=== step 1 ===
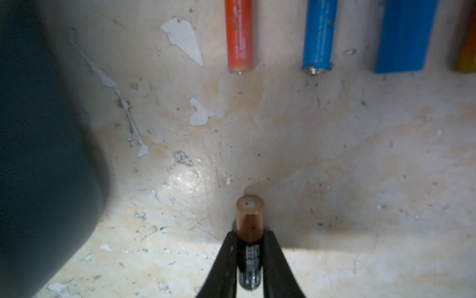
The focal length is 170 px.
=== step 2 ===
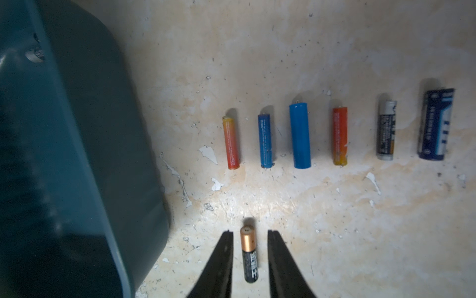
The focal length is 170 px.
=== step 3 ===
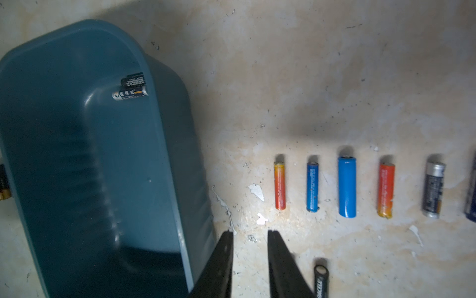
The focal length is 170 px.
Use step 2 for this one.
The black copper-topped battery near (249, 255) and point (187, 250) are 69 millimeters apart.
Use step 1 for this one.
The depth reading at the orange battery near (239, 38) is 59 millimeters.
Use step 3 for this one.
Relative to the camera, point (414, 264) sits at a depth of 151 millimeters.
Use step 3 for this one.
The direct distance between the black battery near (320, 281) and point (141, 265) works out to 208 millimeters.
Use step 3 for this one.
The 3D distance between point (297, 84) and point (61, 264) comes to 282 millimeters.
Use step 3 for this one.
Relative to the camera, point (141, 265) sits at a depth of 208 millimeters.
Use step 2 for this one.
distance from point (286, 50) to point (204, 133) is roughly 94 millimeters
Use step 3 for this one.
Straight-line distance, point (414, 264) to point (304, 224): 99 millimeters.
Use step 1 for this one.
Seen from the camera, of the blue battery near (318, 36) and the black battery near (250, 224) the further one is the black battery.
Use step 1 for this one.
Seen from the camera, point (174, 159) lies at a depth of 84 millimeters.
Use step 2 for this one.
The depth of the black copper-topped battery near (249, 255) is 152 millimeters.
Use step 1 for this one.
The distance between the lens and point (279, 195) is 87 millimeters.
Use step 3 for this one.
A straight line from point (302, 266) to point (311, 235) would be 35 millimeters long.
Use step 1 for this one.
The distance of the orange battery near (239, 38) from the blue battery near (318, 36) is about 27 millimeters.
